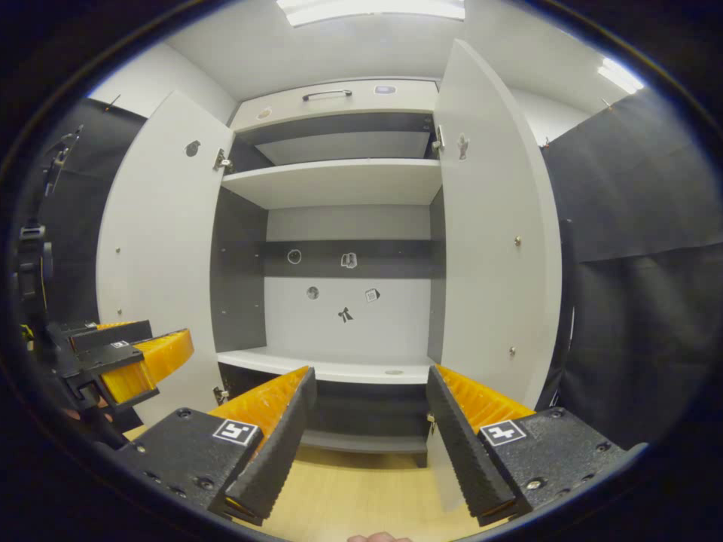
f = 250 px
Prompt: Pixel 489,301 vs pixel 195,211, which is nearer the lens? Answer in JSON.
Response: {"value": "pixel 489,301"}

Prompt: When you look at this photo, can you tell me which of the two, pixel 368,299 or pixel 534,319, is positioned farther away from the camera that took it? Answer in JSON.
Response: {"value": "pixel 368,299"}

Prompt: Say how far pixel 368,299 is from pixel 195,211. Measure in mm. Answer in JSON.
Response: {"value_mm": 537}

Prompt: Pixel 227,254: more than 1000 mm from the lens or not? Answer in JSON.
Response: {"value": false}

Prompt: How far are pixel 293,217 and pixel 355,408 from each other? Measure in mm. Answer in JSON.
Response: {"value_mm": 679}

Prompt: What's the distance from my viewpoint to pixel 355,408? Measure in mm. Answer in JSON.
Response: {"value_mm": 575}

